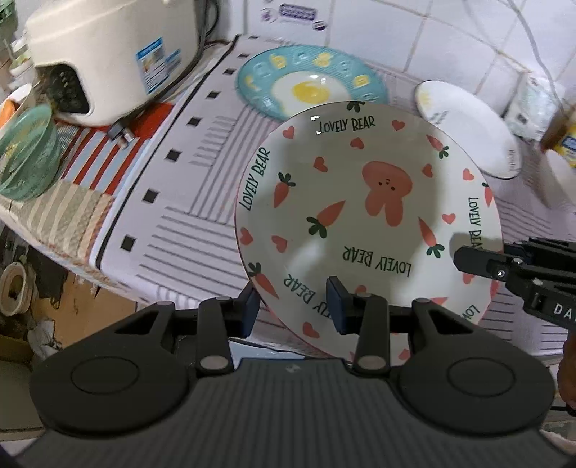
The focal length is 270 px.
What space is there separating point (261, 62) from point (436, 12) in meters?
0.299

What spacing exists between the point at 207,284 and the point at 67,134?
0.345 metres

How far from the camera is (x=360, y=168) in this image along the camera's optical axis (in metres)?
0.201

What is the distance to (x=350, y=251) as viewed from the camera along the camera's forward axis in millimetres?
179

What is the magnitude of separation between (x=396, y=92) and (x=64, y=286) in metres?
1.452

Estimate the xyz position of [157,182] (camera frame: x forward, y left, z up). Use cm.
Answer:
(26.7, 14.6, 4.3)

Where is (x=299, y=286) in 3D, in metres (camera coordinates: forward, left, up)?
(0.158, -0.005, -0.039)

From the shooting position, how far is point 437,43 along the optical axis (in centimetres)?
32.9

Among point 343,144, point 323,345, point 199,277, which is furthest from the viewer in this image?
point 199,277

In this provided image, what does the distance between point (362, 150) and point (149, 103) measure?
28.5 centimetres

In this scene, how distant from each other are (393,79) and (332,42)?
4.90 inches

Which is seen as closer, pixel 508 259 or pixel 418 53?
pixel 508 259

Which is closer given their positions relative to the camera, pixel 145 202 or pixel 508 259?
pixel 508 259

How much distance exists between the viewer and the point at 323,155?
0.200 metres

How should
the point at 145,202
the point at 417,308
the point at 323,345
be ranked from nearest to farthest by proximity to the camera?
the point at 417,308 → the point at 323,345 → the point at 145,202

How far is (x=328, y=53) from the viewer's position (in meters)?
0.357

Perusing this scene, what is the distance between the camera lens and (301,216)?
18.4 cm

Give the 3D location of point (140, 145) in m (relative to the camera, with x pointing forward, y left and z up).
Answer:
(0.292, 0.190, 0.096)

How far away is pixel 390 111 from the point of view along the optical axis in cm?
19.9

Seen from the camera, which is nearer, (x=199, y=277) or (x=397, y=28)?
(x=199, y=277)

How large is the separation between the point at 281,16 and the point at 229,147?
0.934 feet

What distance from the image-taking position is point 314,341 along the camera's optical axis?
0.435ft

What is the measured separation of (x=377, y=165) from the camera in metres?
0.201
